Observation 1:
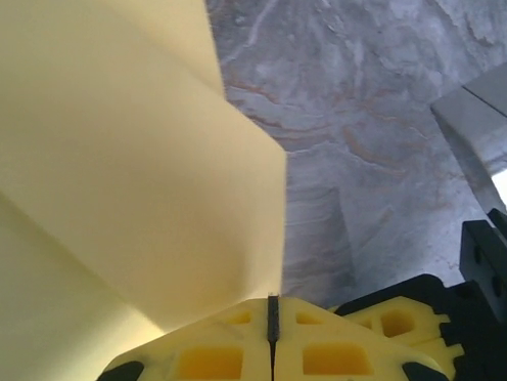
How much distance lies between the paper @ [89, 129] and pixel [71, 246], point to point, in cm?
around 2.6 centimetres
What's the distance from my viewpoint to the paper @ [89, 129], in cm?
around 8.7 centimetres
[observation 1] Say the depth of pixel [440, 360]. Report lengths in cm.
around 10.6 centimetres
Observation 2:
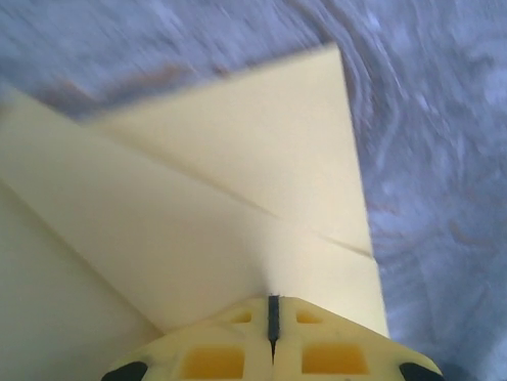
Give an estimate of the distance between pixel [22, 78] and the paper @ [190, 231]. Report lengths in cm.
around 4.0 centimetres
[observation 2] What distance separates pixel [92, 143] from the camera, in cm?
around 6.9 centimetres
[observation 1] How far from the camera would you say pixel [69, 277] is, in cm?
around 9.1 centimetres
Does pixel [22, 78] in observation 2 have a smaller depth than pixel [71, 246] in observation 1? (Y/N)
Y
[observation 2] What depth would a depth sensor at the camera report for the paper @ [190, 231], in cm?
around 8.2 centimetres
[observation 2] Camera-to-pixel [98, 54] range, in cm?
around 6.8 centimetres
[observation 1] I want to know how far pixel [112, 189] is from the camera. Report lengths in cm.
around 9.1 centimetres
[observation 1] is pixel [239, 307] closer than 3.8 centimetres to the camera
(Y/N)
N
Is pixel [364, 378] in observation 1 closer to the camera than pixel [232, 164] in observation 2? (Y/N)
Y
